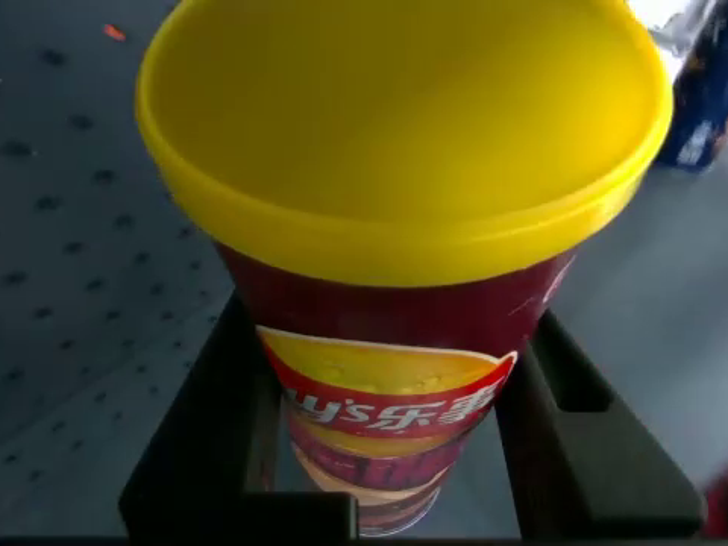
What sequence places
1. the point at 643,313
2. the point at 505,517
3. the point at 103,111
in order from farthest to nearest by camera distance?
the point at 643,313 → the point at 505,517 → the point at 103,111

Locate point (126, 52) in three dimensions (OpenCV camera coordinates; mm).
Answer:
(-98, -91, 200)

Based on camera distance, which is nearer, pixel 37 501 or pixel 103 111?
pixel 103 111

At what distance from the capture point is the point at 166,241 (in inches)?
10.28

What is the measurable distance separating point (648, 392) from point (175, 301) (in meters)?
0.29

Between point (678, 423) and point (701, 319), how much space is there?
92mm

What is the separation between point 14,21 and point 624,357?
1.172 feet

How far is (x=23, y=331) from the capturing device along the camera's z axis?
0.23 metres

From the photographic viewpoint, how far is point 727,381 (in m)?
0.31

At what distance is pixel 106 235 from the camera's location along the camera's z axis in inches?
9.22

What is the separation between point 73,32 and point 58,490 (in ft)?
0.78

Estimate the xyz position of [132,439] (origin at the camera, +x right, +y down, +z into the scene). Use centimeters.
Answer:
(-14.0, 10.1, 28.9)

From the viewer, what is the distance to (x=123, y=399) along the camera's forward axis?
0.941ft

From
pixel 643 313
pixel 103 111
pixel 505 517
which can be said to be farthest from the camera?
pixel 643 313

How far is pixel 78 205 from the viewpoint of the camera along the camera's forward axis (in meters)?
0.22

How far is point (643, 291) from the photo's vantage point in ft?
1.18

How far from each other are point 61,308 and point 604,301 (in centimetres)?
34.2

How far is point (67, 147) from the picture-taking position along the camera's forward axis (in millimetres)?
201

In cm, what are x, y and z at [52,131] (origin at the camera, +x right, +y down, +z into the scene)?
(-12.6, -5.8, 19.4)

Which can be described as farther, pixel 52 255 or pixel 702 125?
pixel 702 125

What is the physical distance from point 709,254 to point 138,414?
42.8 centimetres

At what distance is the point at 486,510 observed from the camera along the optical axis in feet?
0.84
